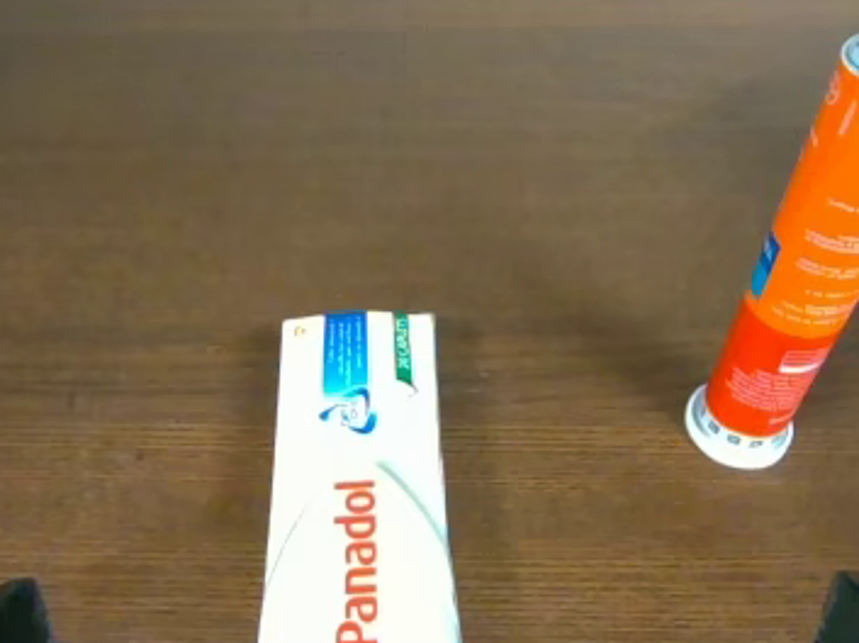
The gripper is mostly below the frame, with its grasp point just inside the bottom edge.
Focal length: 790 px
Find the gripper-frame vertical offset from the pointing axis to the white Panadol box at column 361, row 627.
Nudge it 80 mm down.

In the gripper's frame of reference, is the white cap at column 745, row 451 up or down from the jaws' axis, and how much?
Go 74 mm down.

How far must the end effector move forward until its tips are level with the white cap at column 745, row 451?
Estimated 145 mm.

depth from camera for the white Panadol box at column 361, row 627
199 mm, roughly.

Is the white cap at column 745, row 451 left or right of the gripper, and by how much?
It comes to 99 mm right.

